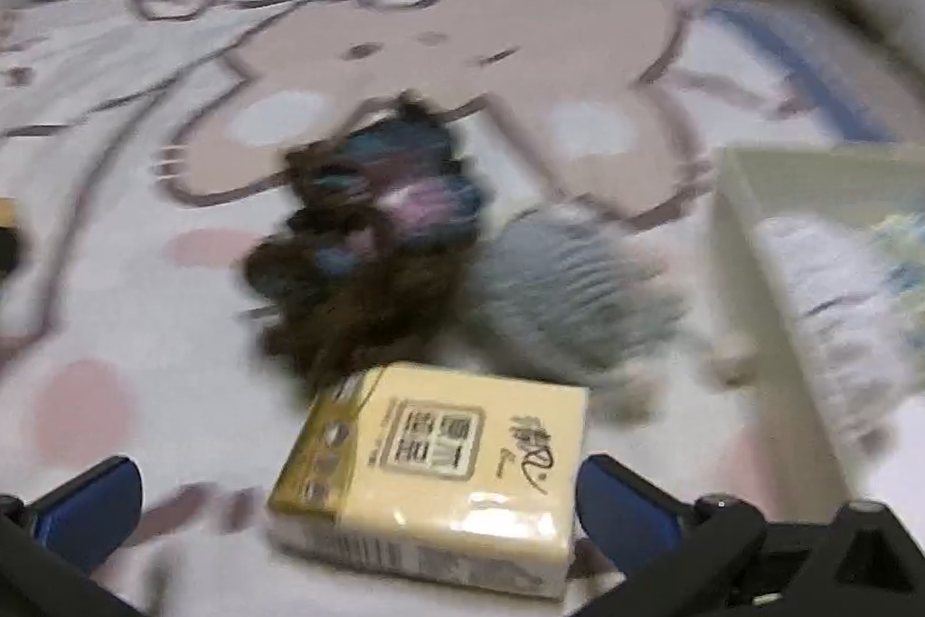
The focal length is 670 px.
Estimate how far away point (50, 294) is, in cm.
25.6
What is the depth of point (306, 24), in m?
0.47
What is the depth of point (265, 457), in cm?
19.1
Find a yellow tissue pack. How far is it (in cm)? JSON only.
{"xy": [412, 469], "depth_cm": 14.6}
